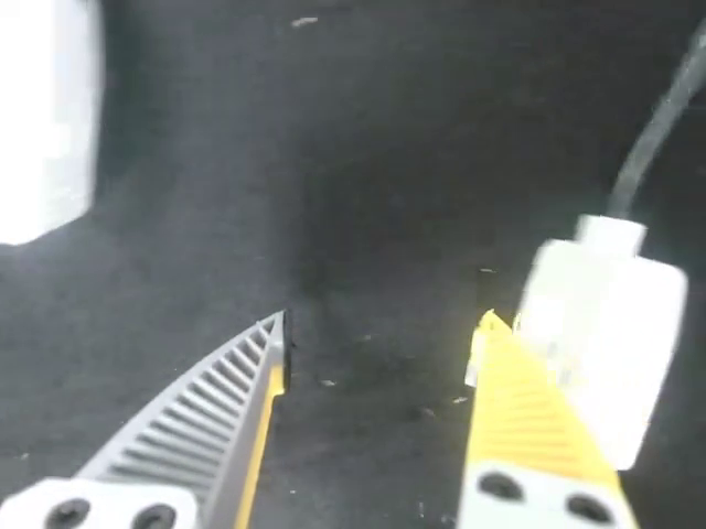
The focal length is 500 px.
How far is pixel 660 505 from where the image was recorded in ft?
0.525

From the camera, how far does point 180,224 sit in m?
0.127

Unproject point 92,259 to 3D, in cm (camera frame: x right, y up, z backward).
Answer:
(-6.4, -0.1, -13.0)

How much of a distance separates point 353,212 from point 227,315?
0.145ft

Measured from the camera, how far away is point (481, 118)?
119mm

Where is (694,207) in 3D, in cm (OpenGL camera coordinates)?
(9.0, 1.3, -12.7)

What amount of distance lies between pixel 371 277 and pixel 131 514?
7.9 cm

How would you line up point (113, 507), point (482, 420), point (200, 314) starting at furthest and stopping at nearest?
point (200, 314)
point (482, 420)
point (113, 507)

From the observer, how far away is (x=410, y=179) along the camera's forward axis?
124 millimetres

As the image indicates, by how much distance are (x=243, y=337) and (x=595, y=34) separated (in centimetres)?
10.4

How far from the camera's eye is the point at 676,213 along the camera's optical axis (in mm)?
128

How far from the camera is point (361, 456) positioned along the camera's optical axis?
15.1 cm

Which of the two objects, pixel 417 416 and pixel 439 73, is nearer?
pixel 439 73

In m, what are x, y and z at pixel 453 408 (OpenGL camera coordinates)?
(0.033, -0.044, -0.146)

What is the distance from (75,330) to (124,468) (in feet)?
0.226

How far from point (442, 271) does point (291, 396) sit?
56mm

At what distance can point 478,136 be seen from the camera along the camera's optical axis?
12.1 cm

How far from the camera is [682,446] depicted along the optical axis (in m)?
0.152

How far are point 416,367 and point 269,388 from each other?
5.0 centimetres

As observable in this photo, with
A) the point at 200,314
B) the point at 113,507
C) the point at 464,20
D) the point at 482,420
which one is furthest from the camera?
the point at 200,314

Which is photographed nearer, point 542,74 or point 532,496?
point 532,496

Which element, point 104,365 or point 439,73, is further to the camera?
point 104,365

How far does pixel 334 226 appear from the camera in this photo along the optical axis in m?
0.128
